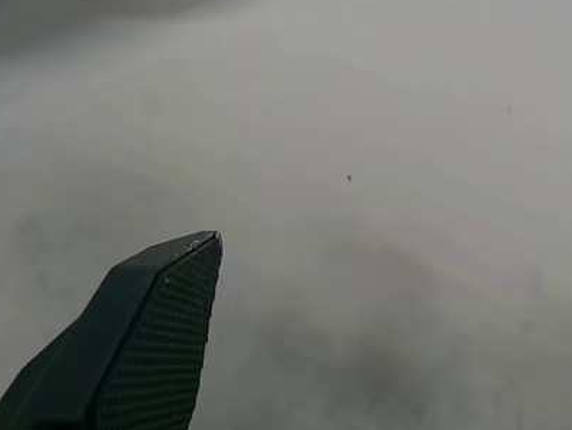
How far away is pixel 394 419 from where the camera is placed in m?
0.14

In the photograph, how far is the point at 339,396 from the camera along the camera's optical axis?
0.15 m

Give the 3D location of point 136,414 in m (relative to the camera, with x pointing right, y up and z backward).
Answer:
(-0.017, -0.023, -0.070)

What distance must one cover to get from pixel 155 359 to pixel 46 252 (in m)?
0.12

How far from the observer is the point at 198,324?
3.72 inches

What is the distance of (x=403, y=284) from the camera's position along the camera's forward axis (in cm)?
16.7

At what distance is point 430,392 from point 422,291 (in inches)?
1.18

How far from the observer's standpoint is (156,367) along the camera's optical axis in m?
0.07

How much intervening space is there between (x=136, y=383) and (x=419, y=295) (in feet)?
0.36

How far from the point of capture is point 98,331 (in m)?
0.07

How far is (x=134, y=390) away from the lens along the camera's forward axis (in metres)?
0.07

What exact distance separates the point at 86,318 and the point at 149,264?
0.01 meters

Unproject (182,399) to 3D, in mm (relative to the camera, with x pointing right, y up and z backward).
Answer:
(-15, -27, -85)

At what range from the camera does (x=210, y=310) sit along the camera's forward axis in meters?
0.10

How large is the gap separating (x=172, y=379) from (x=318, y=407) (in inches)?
2.85

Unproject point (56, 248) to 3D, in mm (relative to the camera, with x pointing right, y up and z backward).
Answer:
(-71, -10, -184)

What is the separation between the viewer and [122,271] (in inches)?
3.17

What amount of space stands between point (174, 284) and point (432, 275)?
10.5 centimetres
